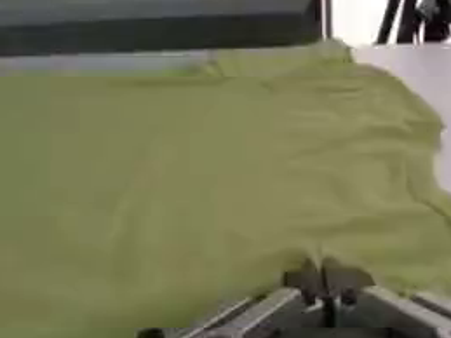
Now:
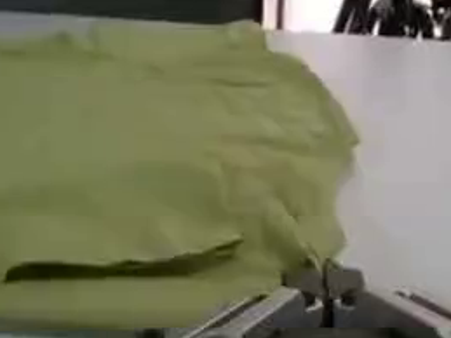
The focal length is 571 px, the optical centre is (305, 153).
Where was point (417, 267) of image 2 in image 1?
out of view
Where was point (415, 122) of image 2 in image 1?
out of view
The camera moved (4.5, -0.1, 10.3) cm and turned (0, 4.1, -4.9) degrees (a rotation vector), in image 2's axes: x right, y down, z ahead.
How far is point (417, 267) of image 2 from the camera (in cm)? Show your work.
Match in image 1: out of view, so can't triangulate
Depth ≈ 26.2 cm
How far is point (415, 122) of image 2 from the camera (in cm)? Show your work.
Match in image 1: out of view, so can't triangulate
Depth ≈ 38.2 cm
